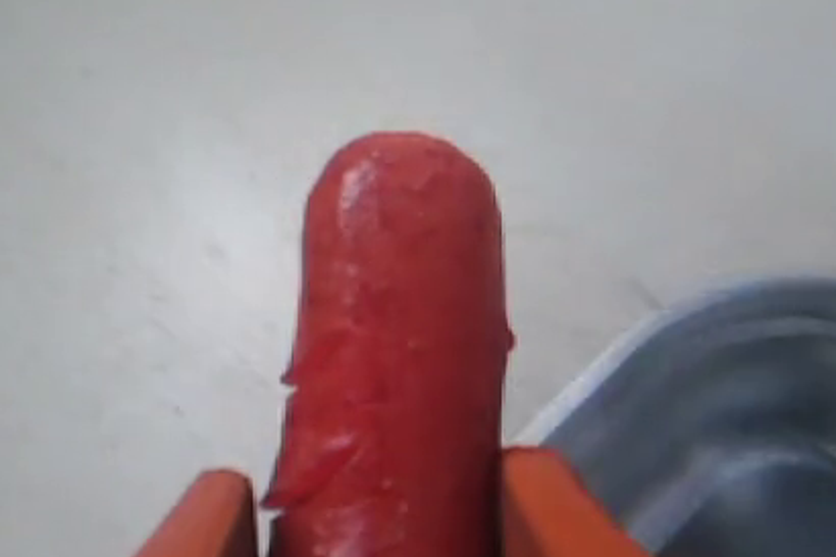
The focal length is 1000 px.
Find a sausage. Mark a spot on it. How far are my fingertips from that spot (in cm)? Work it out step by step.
Where the fingertips would meet: at (385, 549), depth ~ 12.0 cm
Sausage: at (382, 555), depth ~ 10.0 cm
Ahead = object depth - fingertip depth = 10.0 - 12.0 = -2.0 cm
Right of the fingertips ~ -0.1 cm
Down from the fingertips ~ -0.5 cm
Straight-line distance = sqrt(ahead**2 + right**2 + down**2) = sqrt((-2.0)**2 + (-0.1)**2 + (-0.5)**2) = 2.1 cm
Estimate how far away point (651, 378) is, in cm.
19.4
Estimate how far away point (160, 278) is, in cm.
30.4
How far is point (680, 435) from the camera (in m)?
0.216
